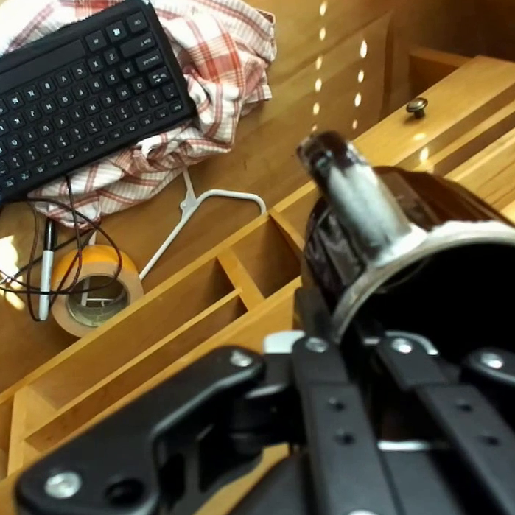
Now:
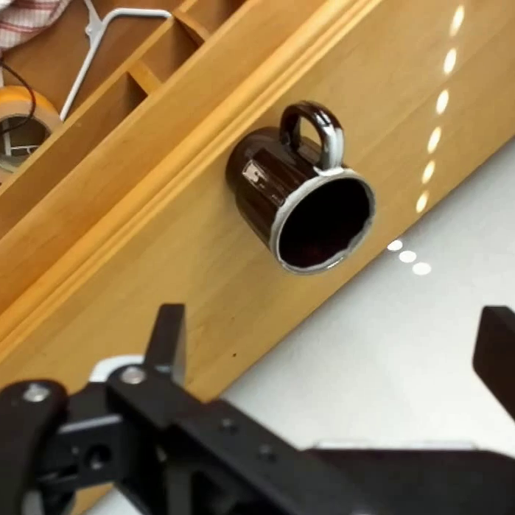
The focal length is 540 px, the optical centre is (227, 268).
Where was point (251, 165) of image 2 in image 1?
hidden
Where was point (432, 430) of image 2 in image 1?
out of view
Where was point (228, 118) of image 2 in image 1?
hidden
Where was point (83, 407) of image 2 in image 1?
on the gripper
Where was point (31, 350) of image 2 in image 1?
out of view
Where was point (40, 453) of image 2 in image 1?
on the gripper
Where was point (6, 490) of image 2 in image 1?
on the gripper
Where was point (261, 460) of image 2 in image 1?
on the gripper
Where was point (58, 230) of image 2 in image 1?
hidden
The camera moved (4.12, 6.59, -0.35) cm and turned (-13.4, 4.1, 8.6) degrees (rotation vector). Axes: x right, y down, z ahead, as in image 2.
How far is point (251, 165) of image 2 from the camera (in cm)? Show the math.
Match in image 1: hidden, so can't triangulate
Estimated depth ≈ 35.9 cm
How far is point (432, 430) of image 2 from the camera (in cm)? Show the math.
Match in image 1: out of view, so can't triangulate
Estimated depth ≈ 47.3 cm
